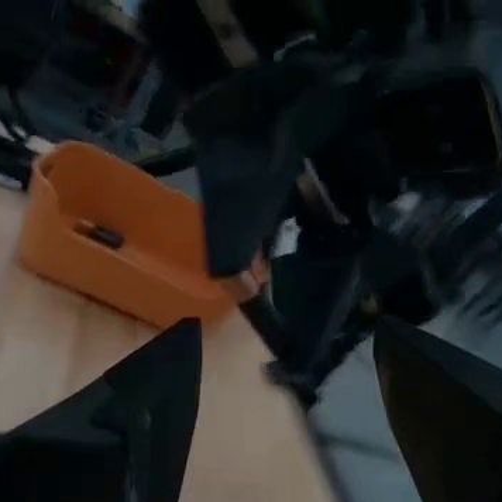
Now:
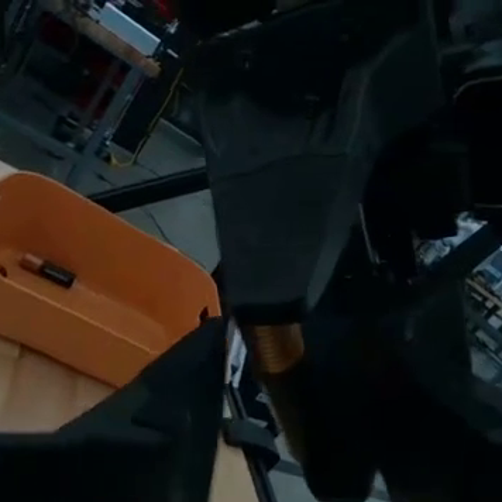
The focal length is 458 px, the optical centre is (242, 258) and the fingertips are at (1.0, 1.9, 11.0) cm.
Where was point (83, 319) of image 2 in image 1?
[141, 270]
